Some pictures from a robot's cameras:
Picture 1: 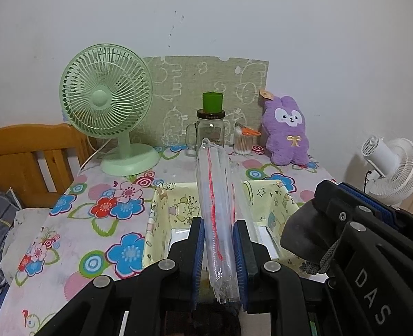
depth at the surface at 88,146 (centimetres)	62
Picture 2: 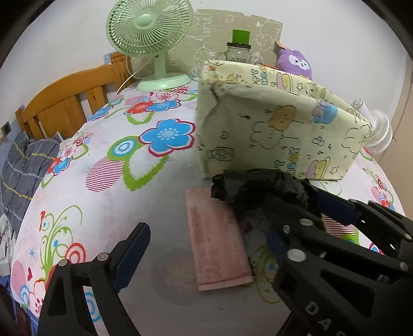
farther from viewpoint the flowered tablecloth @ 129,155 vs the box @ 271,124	flowered tablecloth
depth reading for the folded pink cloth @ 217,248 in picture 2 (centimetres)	11
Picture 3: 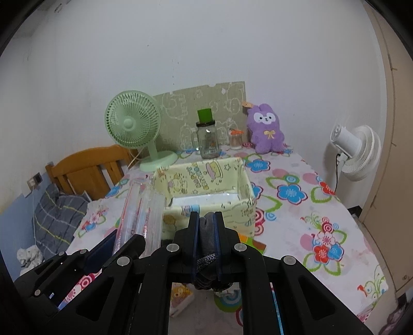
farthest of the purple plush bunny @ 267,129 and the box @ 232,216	purple plush bunny
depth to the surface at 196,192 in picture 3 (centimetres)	39
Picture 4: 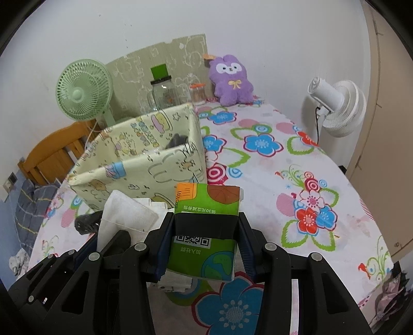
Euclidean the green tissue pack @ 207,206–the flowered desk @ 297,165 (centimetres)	21
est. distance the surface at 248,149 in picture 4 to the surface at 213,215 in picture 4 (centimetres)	22
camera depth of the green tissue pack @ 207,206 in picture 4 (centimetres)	11
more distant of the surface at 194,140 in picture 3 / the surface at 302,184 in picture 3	surface at 194,140 in picture 3
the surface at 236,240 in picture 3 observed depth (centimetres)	9
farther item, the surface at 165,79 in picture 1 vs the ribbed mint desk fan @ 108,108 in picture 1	surface at 165,79 in picture 1
